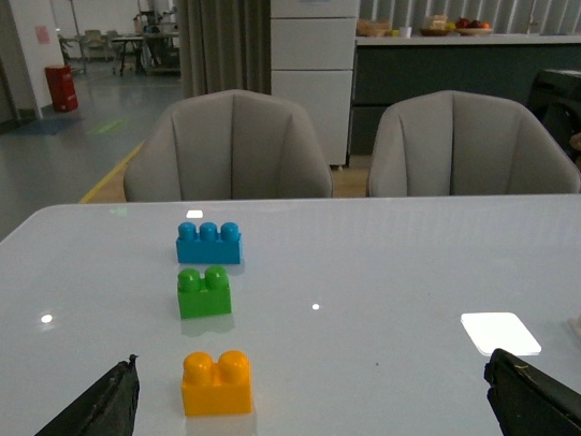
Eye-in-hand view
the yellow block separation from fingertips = 12 in
